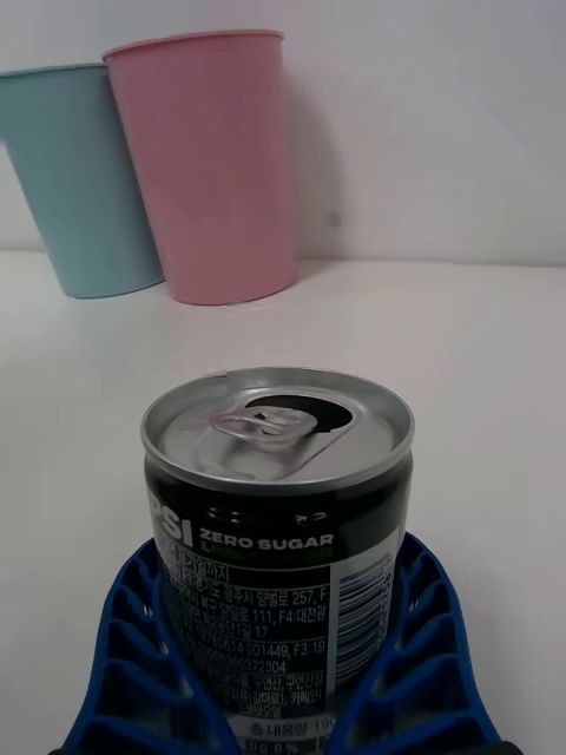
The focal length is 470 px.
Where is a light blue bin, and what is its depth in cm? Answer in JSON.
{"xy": [67, 145], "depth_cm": 44.5}
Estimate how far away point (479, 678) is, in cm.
14.6
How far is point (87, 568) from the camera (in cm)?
20.2
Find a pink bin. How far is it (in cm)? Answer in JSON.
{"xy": [206, 139], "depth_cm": 38.6}
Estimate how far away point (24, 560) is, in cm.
20.8
